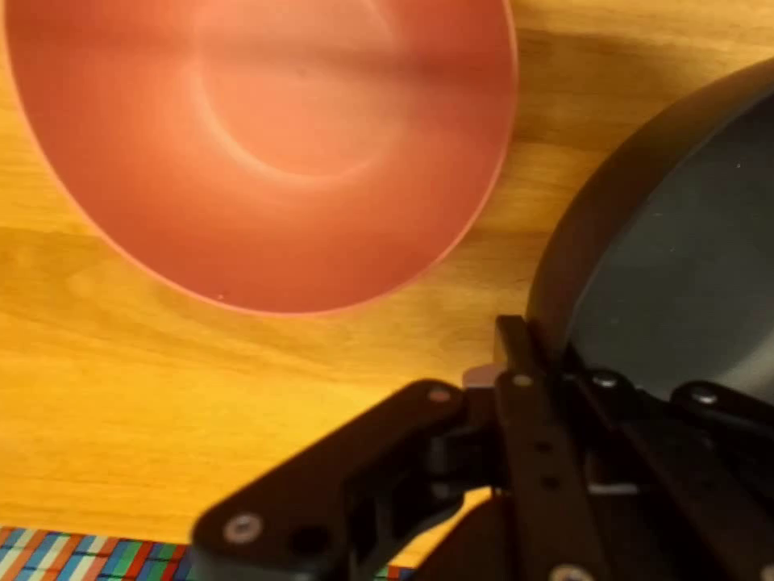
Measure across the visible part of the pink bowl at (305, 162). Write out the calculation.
Real span ≈ 17.2 cm
Edge pixels: (43, 157), (505, 157)
Span in the image = 505 − 43 = 462 px
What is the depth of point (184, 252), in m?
0.250
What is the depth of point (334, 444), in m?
0.104
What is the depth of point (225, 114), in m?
0.268
